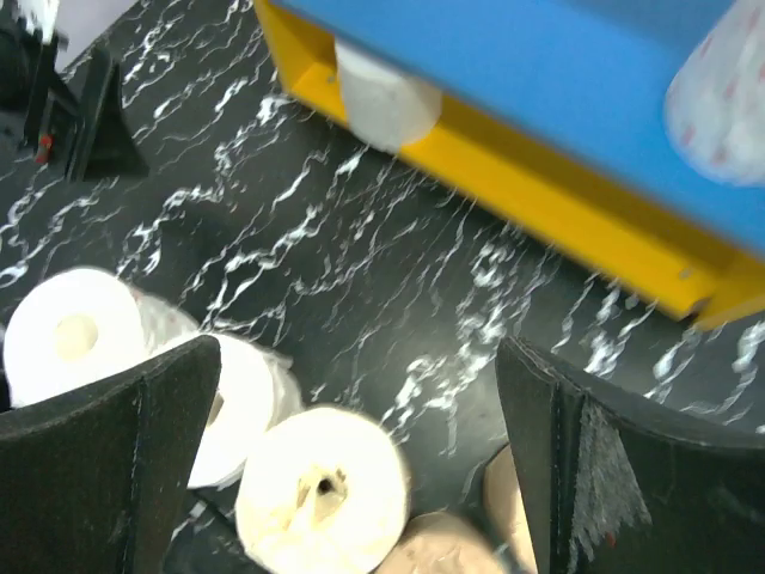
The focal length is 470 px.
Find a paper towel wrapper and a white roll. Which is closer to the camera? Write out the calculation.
Paper towel wrapper: at (84, 328), depth: about 36.1 cm
White roll: at (323, 502), depth: about 31.3 cm
Depths: 31.3 < 36.1
Answer: white roll
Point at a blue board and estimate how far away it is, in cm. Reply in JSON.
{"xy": [577, 72], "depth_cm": 36.3}
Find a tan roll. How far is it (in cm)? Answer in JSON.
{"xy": [503, 501], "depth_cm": 31.6}
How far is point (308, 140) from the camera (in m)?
0.527
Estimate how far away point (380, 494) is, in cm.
30.6
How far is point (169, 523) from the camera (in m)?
0.111
